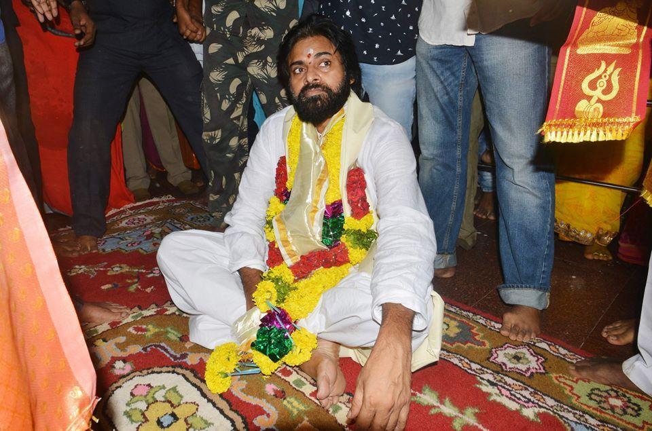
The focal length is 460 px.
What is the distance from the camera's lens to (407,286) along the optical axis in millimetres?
1286

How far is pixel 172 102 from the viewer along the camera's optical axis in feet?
9.43

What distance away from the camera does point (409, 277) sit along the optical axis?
1303 mm

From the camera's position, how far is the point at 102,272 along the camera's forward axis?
96.1 inches

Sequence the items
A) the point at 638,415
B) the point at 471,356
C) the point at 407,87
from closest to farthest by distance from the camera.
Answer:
the point at 638,415
the point at 471,356
the point at 407,87

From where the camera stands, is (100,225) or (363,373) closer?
(363,373)

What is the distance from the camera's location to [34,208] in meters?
0.87

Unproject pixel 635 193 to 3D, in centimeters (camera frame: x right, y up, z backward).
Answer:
(152, 11, -229)

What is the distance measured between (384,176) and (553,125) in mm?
615

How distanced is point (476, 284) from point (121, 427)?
1.65m

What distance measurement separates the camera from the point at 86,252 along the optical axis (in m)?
2.69

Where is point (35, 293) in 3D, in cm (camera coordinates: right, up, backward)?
(-56, -15, -89)

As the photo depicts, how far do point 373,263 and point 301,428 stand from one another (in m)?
0.56

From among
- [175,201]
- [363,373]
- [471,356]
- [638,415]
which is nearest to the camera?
[363,373]

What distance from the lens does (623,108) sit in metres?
1.06

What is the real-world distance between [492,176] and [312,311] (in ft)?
5.83

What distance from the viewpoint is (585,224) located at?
8.14 feet

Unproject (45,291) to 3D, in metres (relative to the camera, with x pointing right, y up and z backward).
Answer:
(-0.54, -0.15, -0.90)

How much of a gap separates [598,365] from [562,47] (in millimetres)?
1110

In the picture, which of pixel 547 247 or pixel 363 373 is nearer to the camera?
pixel 363 373

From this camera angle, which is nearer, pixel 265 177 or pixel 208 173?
pixel 265 177

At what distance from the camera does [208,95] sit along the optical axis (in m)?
2.63

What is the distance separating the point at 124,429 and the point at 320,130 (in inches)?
50.0
